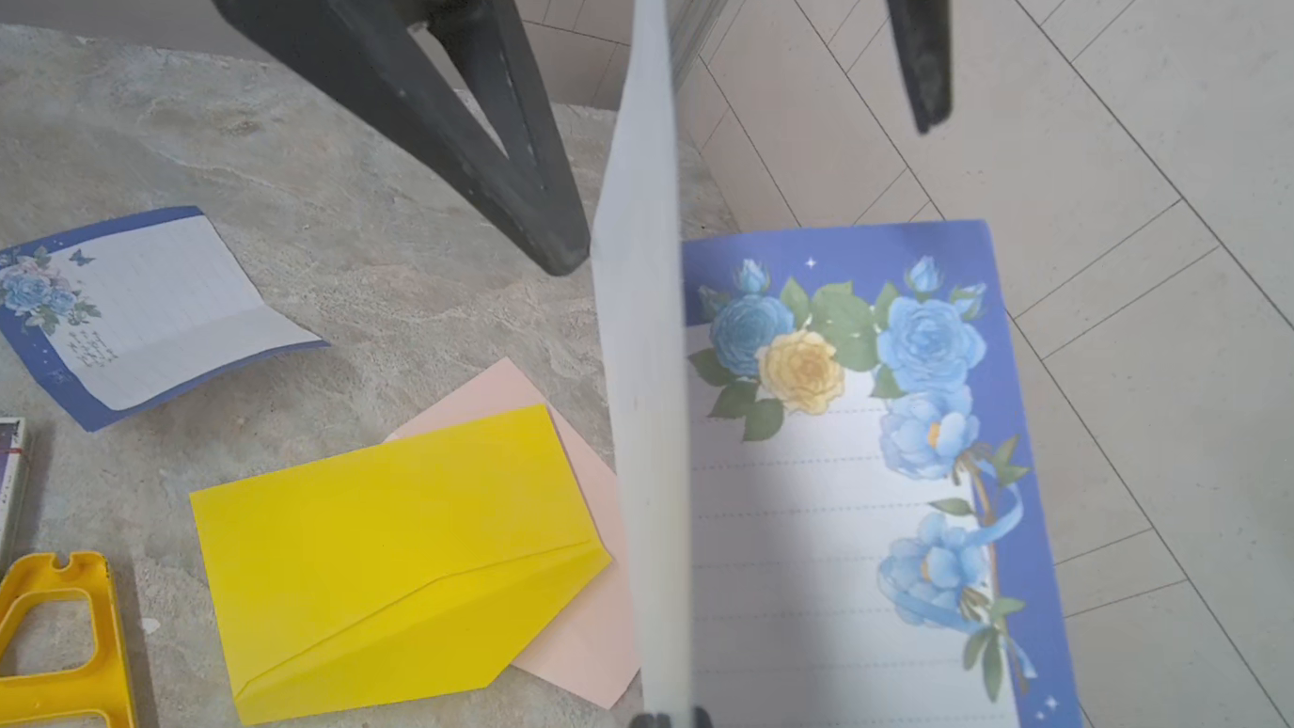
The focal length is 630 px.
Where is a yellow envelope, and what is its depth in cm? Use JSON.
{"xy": [393, 561], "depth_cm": 39.3}
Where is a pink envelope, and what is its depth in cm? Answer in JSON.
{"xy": [581, 655], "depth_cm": 41.8}
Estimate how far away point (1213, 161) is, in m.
0.41
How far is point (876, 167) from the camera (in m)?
0.61
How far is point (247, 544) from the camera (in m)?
0.36
